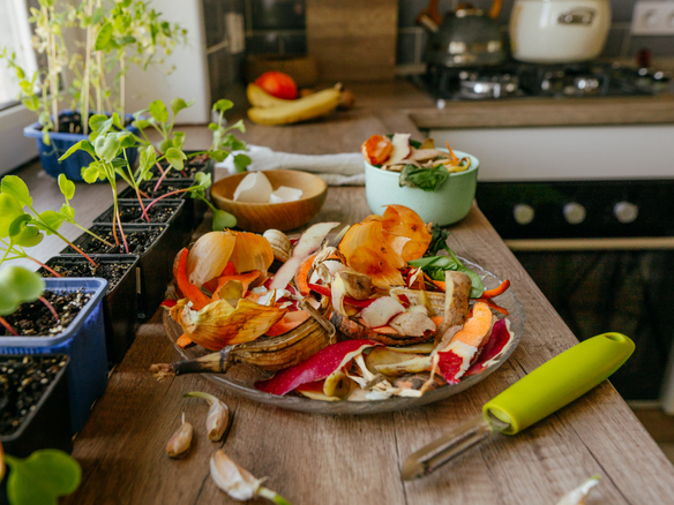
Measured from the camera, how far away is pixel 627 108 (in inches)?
57.2

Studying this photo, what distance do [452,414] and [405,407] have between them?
5cm

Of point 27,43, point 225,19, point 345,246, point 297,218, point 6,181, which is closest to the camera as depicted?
point 6,181

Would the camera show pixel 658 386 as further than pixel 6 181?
Yes

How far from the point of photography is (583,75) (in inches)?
66.8

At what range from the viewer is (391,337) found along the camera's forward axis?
1.62ft

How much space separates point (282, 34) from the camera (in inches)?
82.3

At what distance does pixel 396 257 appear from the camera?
1.98ft

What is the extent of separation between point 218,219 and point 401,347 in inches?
13.5

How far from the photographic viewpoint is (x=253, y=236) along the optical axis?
612 millimetres

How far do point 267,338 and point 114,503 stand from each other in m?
0.17

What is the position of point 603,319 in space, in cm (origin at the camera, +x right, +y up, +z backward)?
(73, -19, -157)

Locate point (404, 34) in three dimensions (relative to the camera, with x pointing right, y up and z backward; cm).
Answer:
(25, 82, -212)

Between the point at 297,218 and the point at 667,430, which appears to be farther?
the point at 667,430

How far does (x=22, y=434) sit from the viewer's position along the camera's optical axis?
0.33 metres

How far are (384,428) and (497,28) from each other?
1.69 metres

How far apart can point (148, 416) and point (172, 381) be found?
0.17 ft

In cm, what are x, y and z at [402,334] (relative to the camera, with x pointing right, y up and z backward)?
(6, -7, -49)

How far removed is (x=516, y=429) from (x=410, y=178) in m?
0.43

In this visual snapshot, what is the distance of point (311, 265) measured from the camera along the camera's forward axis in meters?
0.58

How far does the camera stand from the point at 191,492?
0.37m

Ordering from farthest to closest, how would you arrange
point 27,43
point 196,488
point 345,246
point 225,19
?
point 225,19
point 27,43
point 345,246
point 196,488

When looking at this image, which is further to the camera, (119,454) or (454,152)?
(454,152)
